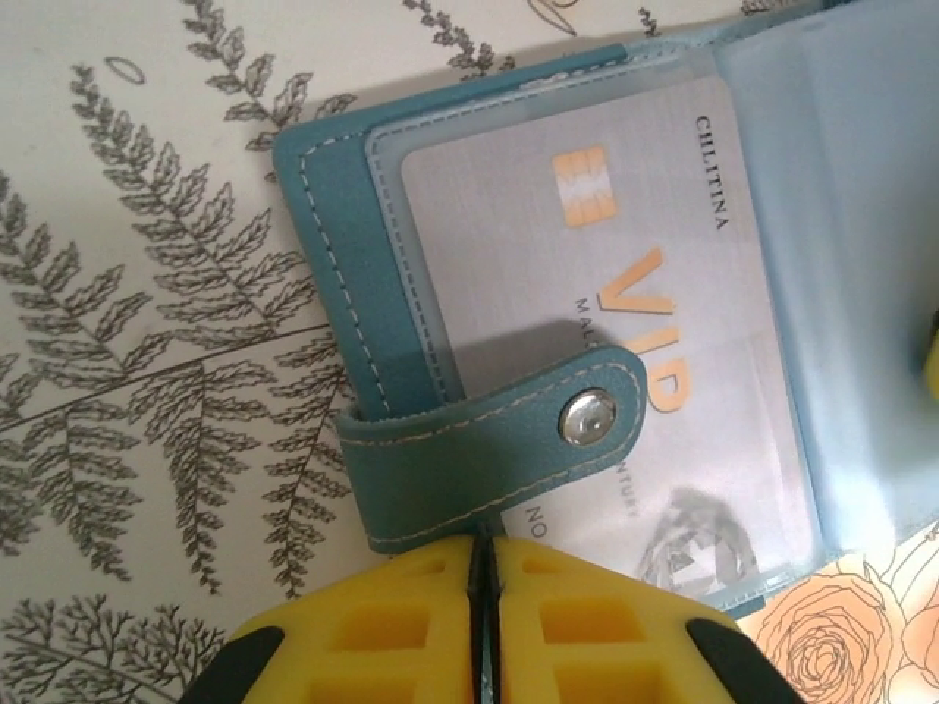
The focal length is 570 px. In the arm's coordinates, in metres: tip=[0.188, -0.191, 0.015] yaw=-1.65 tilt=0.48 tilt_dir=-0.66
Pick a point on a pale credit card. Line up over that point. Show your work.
Pale credit card: at (597, 223)
Where the gripper would land: (478, 552)
Gap right in the picture ≈ 0.017 m
Gap up in the picture ≈ 0.054 m
Picture right, in the arm's axes = (cos(yaw), sin(yaw)) = (cos(-1.65), sin(-1.65)) = (-0.079, -0.997)
Picture up, in the arm's axes = (-sin(yaw), cos(yaw)) = (0.997, -0.079)
Move = gap right * picture right + gap up * picture up = 0.017 * (-0.079, -0.997) + 0.054 * (0.997, -0.079) = (0.052, -0.021) m
New position = tip + move = (0.188, -0.191) + (0.052, -0.021) = (0.240, -0.212) m
Length of the move = sqrt(0.052^2 + (-0.021)^2) = 0.056 m
Lined up to begin with (within 0.02 m)? 0.056 >= 0.02, so no
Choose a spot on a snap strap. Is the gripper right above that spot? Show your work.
Snap strap: at (437, 473)
Where the gripper would land: (478, 552)
Gap right in the picture ≈ -0.009 m
Gap up in the picture ≈ 0.017 m
Picture right, in the arm's axes = (cos(yaw), sin(yaw)) = (cos(-1.65), sin(-1.65)) = (-0.079, -0.997)
Picture up, in the arm's axes = (-sin(yaw), cos(yaw)) = (0.997, -0.079)
Move = gap right * picture right + gap up * picture up = -0.009 * (-0.079, -0.997) + 0.017 * (0.997, -0.079) = (0.018, 0.008) m
New position = tip + move = (0.188, -0.191) + (0.018, 0.008) = (0.206, -0.183) m
Length of the move = sqrt(0.018^2 + 0.008^2) = 0.01970 m
Lined up (within 0.02 m)? 0.01970 < 0.02, so yes
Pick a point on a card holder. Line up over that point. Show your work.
Card holder: at (856, 289)
Where the gripper would land: (478, 552)
Gap right in the picture ≈ 0.066 m
Gap up in the picture ≈ 0.043 m
Picture right, in the arm's axes = (cos(yaw), sin(yaw)) = (cos(-1.65), sin(-1.65)) = (-0.079, -0.997)
Picture up, in the arm's axes = (-sin(yaw), cos(yaw)) = (0.997, -0.079)
Move = gap right * picture right + gap up * picture up = 0.066 * (-0.079, -0.997) + 0.043 * (0.997, -0.079) = (0.038, -0.069) m
New position = tip + move = (0.188, -0.191) + (0.038, -0.069) = (0.226, -0.260) m
Length of the move = sqrt(0.038^2 + (-0.069)^2) = 0.079 m
Lined up to begin with (within 0.02 m)? 0.079 >= 0.02, so no
